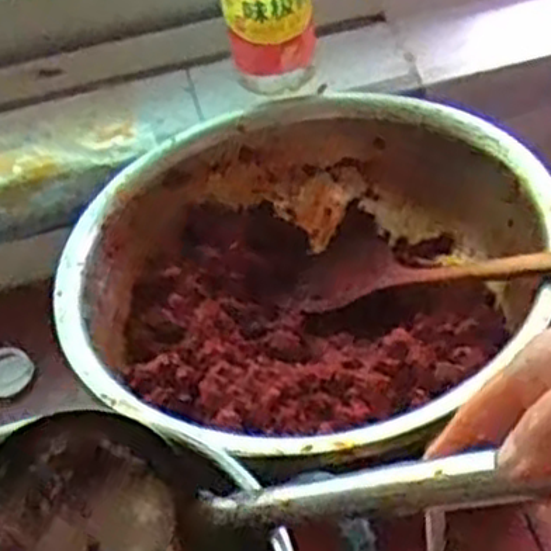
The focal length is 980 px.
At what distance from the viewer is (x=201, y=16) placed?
88.4 centimetres

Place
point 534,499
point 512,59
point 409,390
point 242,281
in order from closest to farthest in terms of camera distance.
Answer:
point 534,499
point 409,390
point 242,281
point 512,59

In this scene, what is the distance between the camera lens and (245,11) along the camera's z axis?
32.27 inches

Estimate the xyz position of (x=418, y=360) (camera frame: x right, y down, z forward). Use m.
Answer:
(0.097, 0.057, 0.666)

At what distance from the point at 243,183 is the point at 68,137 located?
6.41 inches

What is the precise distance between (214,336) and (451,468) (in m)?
0.359

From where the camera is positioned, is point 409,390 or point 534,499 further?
point 409,390

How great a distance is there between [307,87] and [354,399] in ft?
1.096

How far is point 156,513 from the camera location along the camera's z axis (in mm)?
508

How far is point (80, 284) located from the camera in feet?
2.336

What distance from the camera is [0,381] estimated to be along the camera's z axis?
813mm

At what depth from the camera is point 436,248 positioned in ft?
2.681

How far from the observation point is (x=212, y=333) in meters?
0.736

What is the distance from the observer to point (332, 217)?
0.868m

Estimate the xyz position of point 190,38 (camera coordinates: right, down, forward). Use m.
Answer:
(-0.078, -0.218, 0.896)

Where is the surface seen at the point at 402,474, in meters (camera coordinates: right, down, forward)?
(0.053, 0.082, 0.412)

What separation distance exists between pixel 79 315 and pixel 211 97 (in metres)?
0.296

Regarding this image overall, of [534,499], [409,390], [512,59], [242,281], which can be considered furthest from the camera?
[512,59]

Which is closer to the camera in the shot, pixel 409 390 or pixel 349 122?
pixel 409 390

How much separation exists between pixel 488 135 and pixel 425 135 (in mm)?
69

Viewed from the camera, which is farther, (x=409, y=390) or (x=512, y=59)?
(x=512, y=59)

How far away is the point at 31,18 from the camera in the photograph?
2.832ft

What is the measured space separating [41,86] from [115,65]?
0.232 feet
